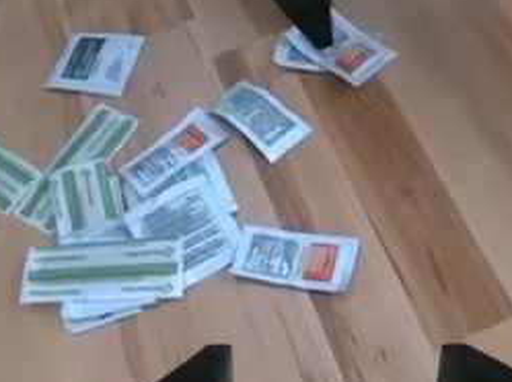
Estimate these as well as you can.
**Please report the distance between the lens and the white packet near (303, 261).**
Around 34.4 cm.

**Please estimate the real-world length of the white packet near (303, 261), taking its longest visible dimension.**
Around 6.3 cm.

